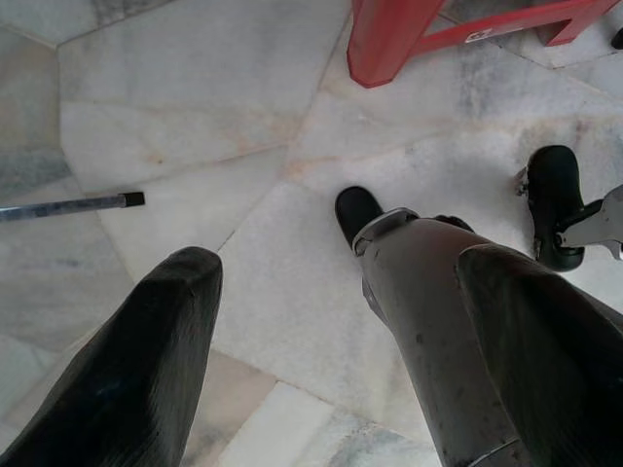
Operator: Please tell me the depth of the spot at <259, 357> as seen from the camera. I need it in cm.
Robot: About 66.0 centimetres
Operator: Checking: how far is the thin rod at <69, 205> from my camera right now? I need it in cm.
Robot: About 54.1 centimetres
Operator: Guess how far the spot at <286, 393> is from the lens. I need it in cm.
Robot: About 66.9 centimetres
